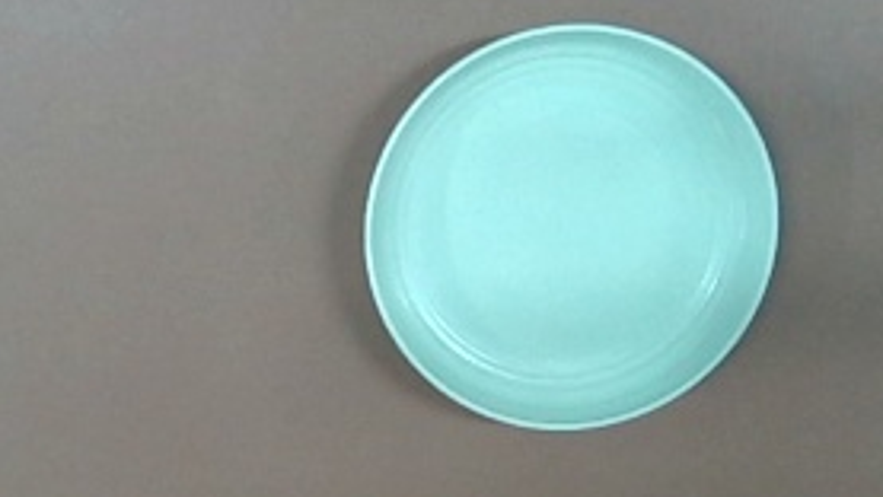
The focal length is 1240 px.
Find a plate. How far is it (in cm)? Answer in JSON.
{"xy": [572, 218], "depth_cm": 61.7}
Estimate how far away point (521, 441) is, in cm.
64.9
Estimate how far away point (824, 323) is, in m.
0.631
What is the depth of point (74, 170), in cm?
61.9
